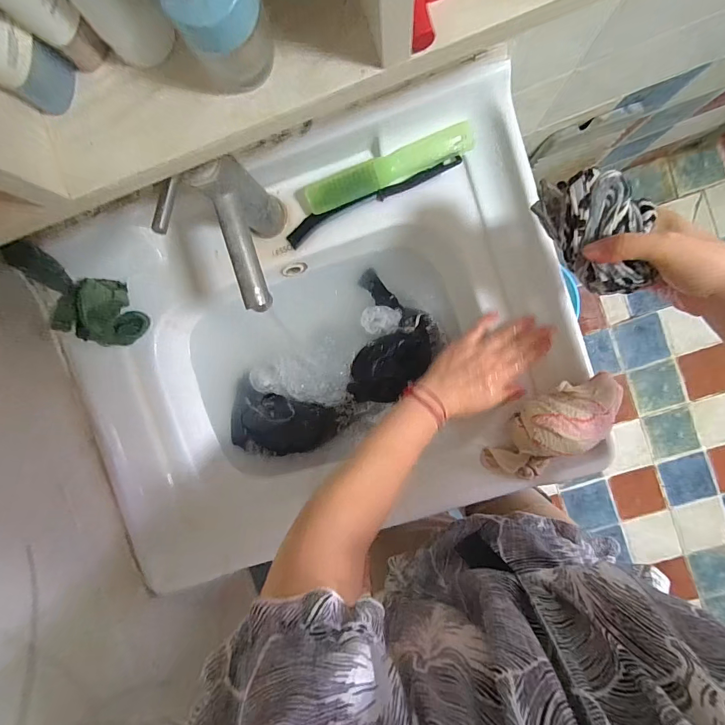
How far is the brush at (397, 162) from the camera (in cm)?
46.7
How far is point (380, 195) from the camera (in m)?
0.469
